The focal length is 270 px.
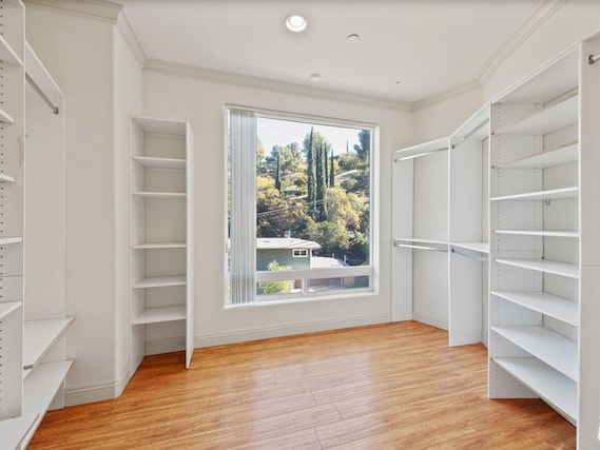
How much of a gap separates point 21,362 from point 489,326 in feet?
8.98

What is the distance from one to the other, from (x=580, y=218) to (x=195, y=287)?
291cm

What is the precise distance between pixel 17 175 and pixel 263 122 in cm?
220

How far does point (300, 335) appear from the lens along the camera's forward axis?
3.06 meters

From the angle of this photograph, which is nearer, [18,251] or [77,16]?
[18,251]

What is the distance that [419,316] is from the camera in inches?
134

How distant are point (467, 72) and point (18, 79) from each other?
11.4ft

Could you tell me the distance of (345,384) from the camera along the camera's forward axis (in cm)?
211

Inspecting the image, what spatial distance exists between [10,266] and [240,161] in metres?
1.97

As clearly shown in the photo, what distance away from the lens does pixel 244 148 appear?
2.93 metres

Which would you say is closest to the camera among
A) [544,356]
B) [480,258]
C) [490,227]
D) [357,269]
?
[544,356]

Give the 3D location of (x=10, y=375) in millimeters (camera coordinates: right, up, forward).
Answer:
(-1267, -663, 1256)

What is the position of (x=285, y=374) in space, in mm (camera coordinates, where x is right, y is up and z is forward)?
(-115, -1251, 2277)

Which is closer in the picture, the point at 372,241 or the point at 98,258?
the point at 98,258

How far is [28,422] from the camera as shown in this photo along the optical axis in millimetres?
1302

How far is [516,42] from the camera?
2.15 m

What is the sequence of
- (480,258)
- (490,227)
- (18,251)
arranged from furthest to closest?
(480,258) → (490,227) → (18,251)

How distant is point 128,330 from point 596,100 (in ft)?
10.7

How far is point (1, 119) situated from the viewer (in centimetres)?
123

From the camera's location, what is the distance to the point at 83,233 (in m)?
1.98

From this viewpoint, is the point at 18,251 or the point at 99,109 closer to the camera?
the point at 18,251

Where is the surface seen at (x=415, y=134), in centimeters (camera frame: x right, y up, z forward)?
(153, 119, 350)

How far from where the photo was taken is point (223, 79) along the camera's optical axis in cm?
283
